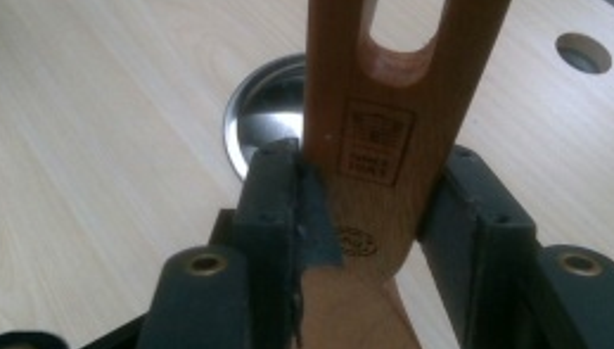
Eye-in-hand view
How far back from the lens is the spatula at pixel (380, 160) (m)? I'd estimate 0.088m.
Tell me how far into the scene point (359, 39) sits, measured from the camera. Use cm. It's roughly 7.5cm from the lens.
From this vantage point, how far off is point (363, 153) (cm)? About 8.8cm from the camera.
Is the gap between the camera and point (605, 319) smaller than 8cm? yep
